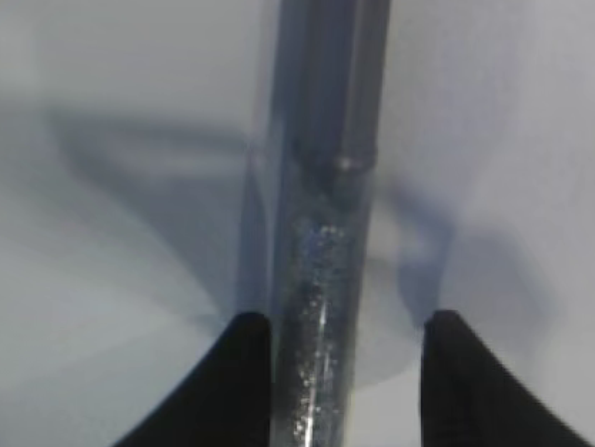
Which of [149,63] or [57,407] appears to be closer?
[149,63]

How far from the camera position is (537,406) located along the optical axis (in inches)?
3.46

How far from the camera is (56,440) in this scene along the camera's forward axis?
0.140m

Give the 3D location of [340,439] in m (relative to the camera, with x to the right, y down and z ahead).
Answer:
(0.008, 0.038, 0.129)

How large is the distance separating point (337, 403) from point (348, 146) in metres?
0.046

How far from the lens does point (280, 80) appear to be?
4.48 inches

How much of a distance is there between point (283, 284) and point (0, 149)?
5.2 centimetres

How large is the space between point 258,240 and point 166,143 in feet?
0.076

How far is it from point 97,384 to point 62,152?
0.045 meters

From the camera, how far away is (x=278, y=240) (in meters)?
0.121

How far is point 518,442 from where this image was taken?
0.080 metres

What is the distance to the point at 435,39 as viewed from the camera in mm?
112

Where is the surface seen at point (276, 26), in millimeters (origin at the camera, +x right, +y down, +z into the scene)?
(-3, -31, 111)

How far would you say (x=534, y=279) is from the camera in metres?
0.128

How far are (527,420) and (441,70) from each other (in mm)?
57

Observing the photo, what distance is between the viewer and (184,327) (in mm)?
131

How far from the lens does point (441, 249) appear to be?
126 mm

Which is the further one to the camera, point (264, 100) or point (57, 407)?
point (57, 407)

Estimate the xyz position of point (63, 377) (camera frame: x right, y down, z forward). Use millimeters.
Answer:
(-43, 28, 135)

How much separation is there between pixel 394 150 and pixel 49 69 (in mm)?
58
